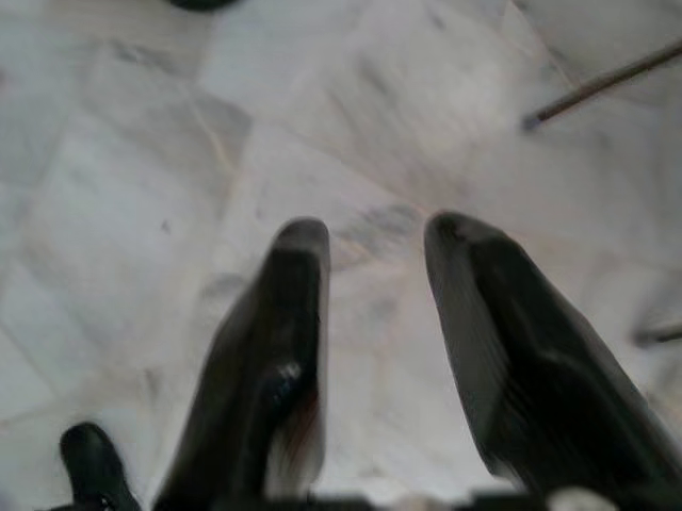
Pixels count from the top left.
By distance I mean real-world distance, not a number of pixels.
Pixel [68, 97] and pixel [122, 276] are 38.5 centimetres apart.
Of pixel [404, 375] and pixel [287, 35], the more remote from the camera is pixel [287, 35].
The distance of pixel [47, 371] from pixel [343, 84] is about 70.1 centimetres.
